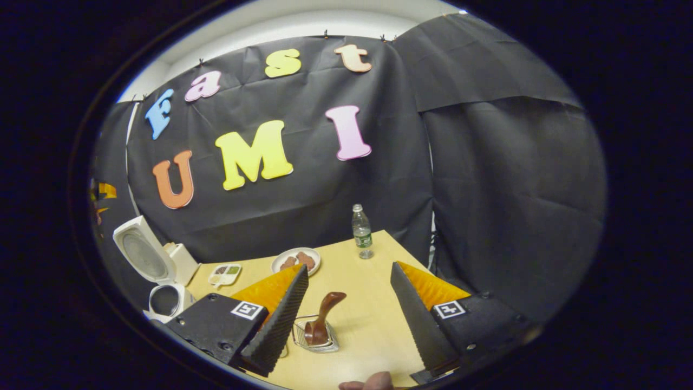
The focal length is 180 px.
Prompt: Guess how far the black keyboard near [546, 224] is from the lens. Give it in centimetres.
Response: black keyboard not found

